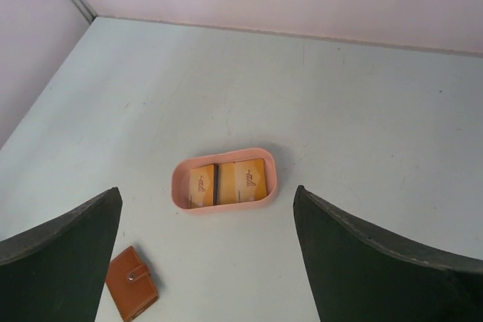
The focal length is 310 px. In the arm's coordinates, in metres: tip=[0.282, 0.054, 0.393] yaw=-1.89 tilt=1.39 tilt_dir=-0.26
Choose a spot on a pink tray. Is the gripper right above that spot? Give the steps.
Pink tray: pixel (248, 154)
Spot straight below the gripper: (283, 281)
Error right in the picture: about -0.039 m
Error up in the picture: about 0.217 m
Picture right, in the arm's axes = (cos(yaw), sin(yaw)) = (cos(-1.89), sin(-1.89)) = (-0.314, -0.949)
Picture up, in the arm's axes = (-sin(yaw), cos(yaw)) = (0.949, -0.314)
Move = error right * picture right + error up * picture up = -0.039 * (-0.314, -0.949) + 0.217 * (0.949, -0.314) = (0.218, -0.031) m
Target = tip + move = (0.282, 0.054) + (0.218, -0.031) = (0.500, 0.023) m
Distance to move = sqrt(0.218^2 + (-0.031)^2) = 0.220 m
Lined up (within 0.02 m)? 0.220 >= 0.02, so no
